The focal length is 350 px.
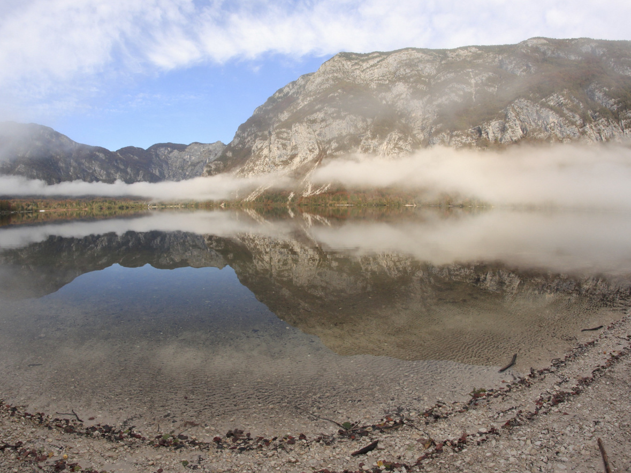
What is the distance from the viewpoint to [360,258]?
29.7 meters

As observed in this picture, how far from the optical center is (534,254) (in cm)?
3127

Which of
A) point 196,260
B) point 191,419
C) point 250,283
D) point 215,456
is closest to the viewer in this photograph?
point 215,456

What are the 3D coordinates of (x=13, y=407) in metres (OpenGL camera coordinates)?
(-7.03, -3.98, -7.73)

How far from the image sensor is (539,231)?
51925 millimetres

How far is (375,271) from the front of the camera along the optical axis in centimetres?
2448

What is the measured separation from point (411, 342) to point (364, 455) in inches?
259

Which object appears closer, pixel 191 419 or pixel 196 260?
pixel 191 419

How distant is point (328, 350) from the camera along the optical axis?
1199cm

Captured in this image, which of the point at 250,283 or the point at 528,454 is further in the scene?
the point at 250,283

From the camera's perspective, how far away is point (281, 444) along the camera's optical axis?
6862 millimetres

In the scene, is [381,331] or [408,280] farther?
[408,280]

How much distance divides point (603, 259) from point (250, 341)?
97.1 ft

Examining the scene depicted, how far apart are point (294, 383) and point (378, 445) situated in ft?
10.6

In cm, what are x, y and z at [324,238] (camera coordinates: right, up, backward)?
(97, -25, -4669)

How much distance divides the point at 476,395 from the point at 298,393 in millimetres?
4400

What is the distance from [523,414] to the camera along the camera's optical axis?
26.3 ft

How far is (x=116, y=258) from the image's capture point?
30.7 meters

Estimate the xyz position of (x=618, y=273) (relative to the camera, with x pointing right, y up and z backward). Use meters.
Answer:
(19.13, -2.35, -23.63)

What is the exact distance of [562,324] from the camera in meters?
14.6

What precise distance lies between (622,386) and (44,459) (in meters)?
12.9

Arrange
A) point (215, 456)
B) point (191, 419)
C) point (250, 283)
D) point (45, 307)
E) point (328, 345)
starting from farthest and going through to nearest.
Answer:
1. point (250, 283)
2. point (45, 307)
3. point (328, 345)
4. point (191, 419)
5. point (215, 456)

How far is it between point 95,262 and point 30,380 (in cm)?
2180
